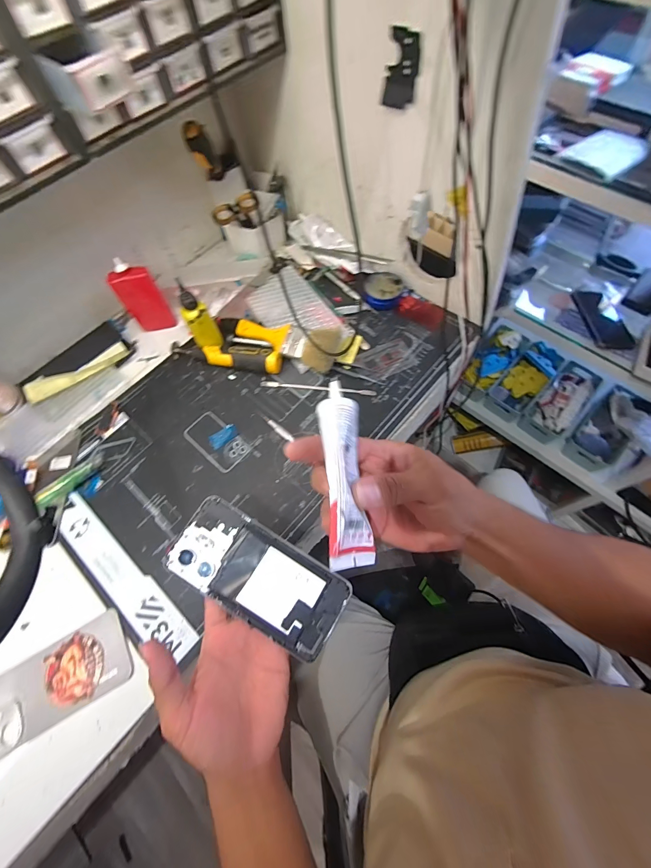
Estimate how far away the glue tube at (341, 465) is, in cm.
24.0
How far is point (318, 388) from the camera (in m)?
0.488
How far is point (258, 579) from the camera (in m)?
0.311
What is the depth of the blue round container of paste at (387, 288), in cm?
54.9
